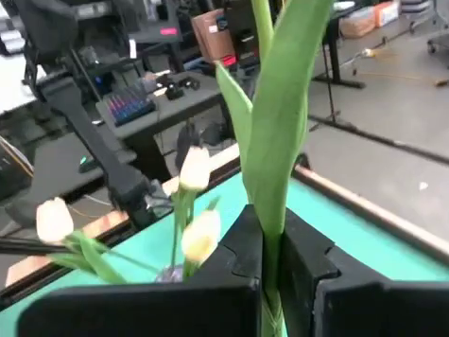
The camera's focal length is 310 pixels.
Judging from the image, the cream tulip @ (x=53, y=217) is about 5.0 cm long.
